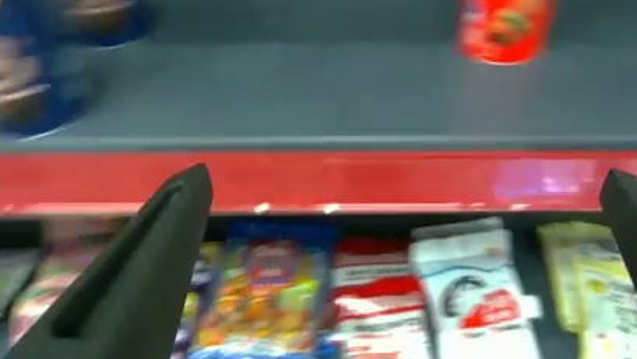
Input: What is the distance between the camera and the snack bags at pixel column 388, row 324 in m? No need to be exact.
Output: 0.64 m
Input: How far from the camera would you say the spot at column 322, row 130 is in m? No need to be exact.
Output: 0.35 m
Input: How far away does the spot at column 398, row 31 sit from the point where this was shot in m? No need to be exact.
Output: 0.45 m
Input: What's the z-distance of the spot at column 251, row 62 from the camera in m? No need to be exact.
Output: 0.43 m
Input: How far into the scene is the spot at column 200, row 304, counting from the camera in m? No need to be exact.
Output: 0.70 m
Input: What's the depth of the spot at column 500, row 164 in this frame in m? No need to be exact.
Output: 0.32 m
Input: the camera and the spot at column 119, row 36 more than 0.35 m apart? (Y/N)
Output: Y
